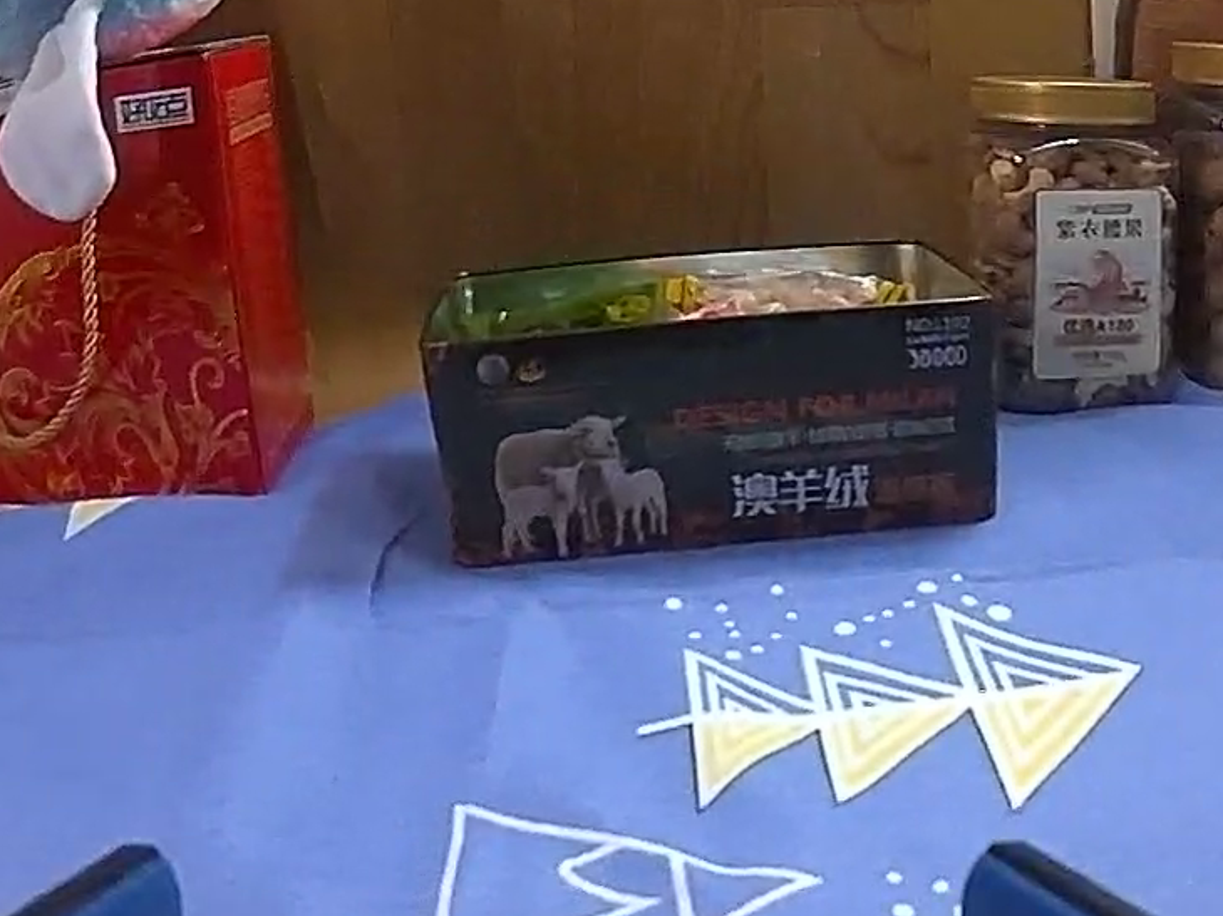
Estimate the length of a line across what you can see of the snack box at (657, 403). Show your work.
Real size ≈ 19.8 cm
Edges: (432, 423), (993, 374)
Apparent size = sqrt((993 - 432)^2 + (423 - 374)^2) = 563 px
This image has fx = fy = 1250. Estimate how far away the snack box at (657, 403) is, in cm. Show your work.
Distance = focal length * real size / apparent size = 1250 * 19.8 / 563 = 44.0 cm
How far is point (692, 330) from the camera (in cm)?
41.7
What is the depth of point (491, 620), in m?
0.408
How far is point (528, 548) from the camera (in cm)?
44.7
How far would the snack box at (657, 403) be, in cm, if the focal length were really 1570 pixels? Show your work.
Distance = focal length * real size / apparent size = 1570 * 19.8 / 563 = 55.2 cm
